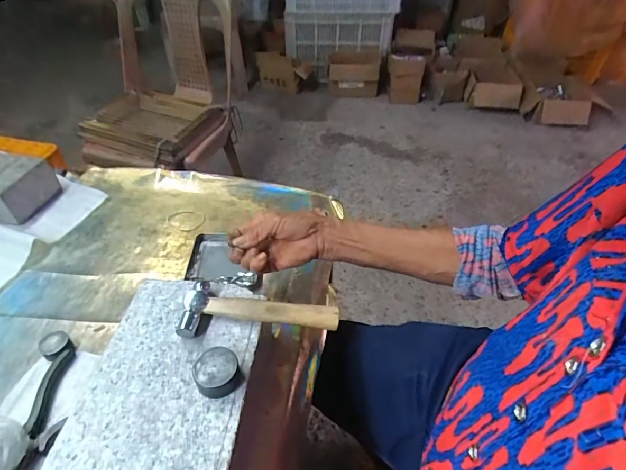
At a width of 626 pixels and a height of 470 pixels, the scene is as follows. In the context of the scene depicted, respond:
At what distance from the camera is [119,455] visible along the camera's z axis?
0.30m

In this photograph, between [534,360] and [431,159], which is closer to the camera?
[534,360]

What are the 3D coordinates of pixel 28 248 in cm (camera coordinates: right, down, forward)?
(-42.0, 2.0, 56.4)

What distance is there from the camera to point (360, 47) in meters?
2.24

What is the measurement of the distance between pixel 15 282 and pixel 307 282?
1.341 ft

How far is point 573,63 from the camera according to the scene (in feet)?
6.86

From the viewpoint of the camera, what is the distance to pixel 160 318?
0.39 metres

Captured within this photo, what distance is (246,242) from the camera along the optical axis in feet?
1.48

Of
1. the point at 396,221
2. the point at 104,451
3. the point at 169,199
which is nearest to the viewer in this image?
the point at 104,451

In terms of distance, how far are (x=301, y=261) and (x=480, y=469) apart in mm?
258

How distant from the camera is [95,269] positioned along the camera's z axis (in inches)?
21.67

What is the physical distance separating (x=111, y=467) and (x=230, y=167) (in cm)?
131.1

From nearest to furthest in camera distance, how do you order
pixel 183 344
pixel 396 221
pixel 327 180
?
pixel 183 344, pixel 396 221, pixel 327 180

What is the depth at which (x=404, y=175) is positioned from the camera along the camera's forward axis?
1643 mm

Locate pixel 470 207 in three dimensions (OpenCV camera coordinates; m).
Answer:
(0.599, -0.104, 1.498)

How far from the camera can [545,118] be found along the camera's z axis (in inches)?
75.08

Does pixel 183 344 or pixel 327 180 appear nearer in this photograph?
pixel 183 344

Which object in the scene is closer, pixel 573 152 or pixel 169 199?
pixel 169 199

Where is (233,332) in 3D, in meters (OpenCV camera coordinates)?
(-0.078, 0.095, 0.378)

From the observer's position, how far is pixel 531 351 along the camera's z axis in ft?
0.86

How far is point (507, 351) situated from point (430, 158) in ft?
5.00

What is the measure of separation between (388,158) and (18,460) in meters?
1.66

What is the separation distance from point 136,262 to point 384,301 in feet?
2.56
